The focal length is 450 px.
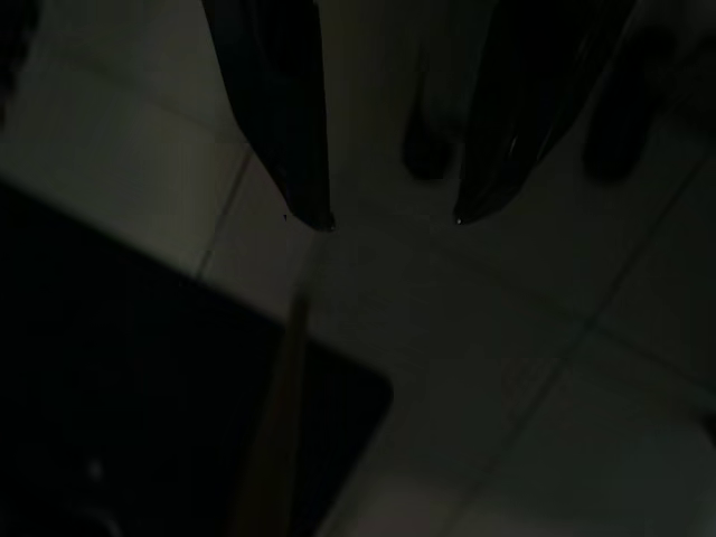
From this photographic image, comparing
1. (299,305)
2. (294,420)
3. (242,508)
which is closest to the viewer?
(242,508)

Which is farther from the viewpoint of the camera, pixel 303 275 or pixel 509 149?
pixel 303 275

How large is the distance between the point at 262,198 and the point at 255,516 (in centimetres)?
47.1

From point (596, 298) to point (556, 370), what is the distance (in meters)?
0.132

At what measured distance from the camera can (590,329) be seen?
68.8 cm

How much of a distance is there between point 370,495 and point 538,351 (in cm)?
39.6

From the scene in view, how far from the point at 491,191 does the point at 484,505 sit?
84.5 cm

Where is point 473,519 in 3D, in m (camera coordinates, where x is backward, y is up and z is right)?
(-0.797, -0.446, 0.214)

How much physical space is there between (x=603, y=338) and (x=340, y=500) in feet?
1.756

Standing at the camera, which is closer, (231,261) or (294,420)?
(294,420)

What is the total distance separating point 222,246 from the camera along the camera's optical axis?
28.36 inches

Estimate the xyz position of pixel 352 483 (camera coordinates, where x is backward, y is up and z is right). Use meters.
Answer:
(-0.799, -0.379, -0.006)

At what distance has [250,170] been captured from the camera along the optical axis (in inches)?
27.18

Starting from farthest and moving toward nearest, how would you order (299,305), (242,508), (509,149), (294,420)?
(299,305) > (294,420) > (242,508) > (509,149)

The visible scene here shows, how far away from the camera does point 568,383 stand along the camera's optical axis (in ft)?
2.337

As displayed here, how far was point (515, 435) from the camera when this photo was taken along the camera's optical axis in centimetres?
74.5

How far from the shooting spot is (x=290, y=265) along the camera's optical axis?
2.329 feet

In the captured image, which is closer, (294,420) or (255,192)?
(294,420)

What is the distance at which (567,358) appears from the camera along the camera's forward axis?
0.702 metres

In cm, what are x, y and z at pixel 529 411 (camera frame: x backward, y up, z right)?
(-73.1, -22.7, 28.8)

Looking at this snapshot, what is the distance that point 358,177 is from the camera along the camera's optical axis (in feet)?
2.190

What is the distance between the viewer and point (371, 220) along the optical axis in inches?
26.75

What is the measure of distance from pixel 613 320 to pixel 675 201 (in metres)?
0.193
